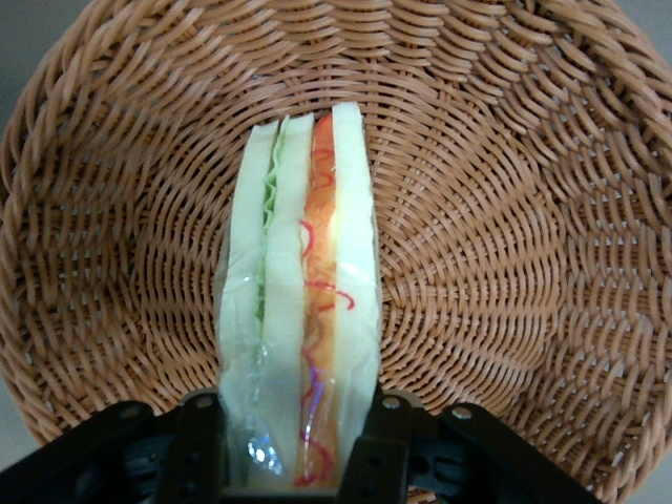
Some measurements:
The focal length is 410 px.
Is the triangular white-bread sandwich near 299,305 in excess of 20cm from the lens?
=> No
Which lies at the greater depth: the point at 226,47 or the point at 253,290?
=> The point at 226,47
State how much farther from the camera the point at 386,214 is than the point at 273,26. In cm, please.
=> 3.3cm
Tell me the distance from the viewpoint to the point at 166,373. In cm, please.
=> 21.5cm
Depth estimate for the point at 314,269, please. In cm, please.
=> 12.2cm
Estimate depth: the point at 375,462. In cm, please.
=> 8.9cm
